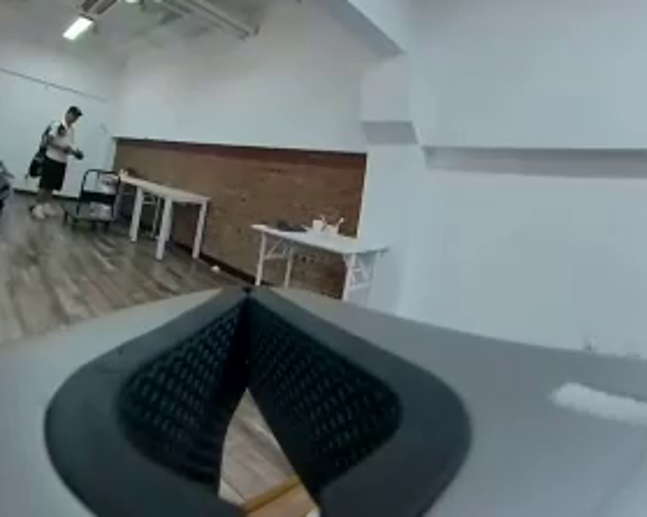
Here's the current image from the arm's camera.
1. Which object lies further away from the lens, the surface at <437, 70> or the surface at <158, 186>?
The surface at <158, 186>.
2. Distance of the surface at <543, 168> from the lens?
Maybe 2.11 m.
3. Depth estimate for the surface at <321, 93>, please.
Maybe 2.93 m.
4. Give me the range from the camera to the surface at <249, 49>.
3.36 m, roughly.
5. Could you estimate how far the surface at <492, 216> is from the camera?
Depth: 2.32 m.
6. Looking at this photo, what's the depth of the surface at <488, 31>?
1.99 m or so.
